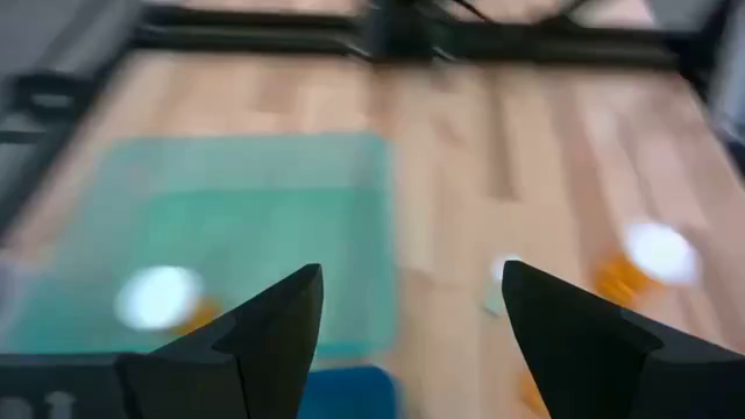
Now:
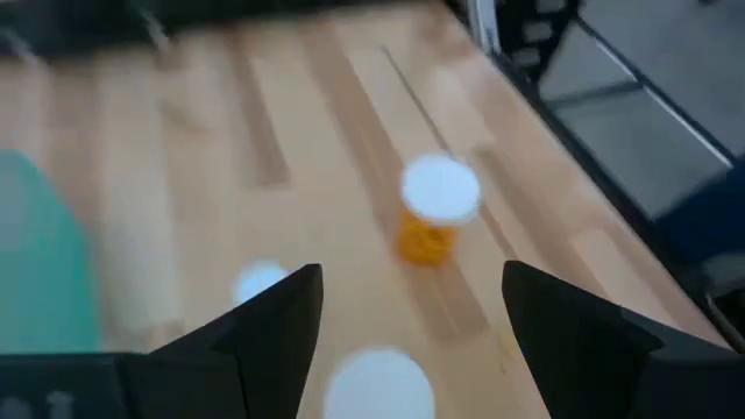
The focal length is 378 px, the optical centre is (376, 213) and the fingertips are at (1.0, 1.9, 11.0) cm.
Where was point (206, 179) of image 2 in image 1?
[459, 181]
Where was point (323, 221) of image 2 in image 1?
[536, 240]
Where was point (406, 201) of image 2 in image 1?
[621, 252]
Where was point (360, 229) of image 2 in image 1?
[563, 256]
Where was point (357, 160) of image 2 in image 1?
[574, 203]
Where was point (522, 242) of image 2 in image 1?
[708, 319]
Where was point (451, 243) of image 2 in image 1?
[640, 294]
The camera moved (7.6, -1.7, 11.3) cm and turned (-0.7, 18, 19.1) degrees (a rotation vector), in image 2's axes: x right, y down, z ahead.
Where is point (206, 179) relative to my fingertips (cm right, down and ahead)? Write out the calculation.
Same point in image 1: (459, 181)
Lens distortion: small
Corrected for the turn = (459, 181) rotated by (0.7, -18, -19.1) degrees = (325, 171)
Disparity in x = 325 - 206 = 119 px
Pixels from centre = 325 - 376 = -51 px
Depth = (focal length · move right - pixels from centre · move ahead) / disparity = (378 · 7.6 - (-51) · 11.3) / 119 = (2872.8 - (-576.3)) / 119 = 3449.1 / 119 = 29.0 cm
Right of the camera = (x - centre x) · depth / focal length = (206 - 376) · 29.0 / 378 = -13.0 cm
Down from the camera = (y - centre y) · depth / focal length = (179 - 213) · 29.0 / 378 = -2.6 cm
Offset = (right, down, depth) - fingertips = (-13.0, -2.6, 29.0) - (1.0, 1.9, 11.0) = (-14.0, -4.5, 18.0) cm
Is that point where the fingertips would close? no
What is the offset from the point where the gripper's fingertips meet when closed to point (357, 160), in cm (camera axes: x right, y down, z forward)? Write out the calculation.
Same point in image 1: (574, 203)
Lens distortion: small
Corrected for the turn = (574, 203) rotated by (0.7, -18, -19.1) degrees = (429, 160)
Disparity in x = 429 - 357 = 72 px
Pixels from centre = 429 - 376 = 53 px
Depth = (focal length · move right - pixels from centre · move ahead) / disparity = (378 · 7.6 - 53 · 11.3) / 72 = (2872.8 - 598.9) / 72 = 2273.9 / 72 = 31.6 cm
Right of the camera = (x - centre x) · depth / focal length = (357 - 376) · 31.6 / 378 = -1.6 cm
Down from the camera = (y - centre y) · depth / focal length = (160 - 213) · 31.6 / 378 = -4.4 cm
Offset = (right, down, depth) - fingertips = (-1.6, -4.4, 31.6) - (1.0, 1.9, 11.0) = (-2.6, -6.3, 20.6) cm
Is that point where the fingertips would close? no
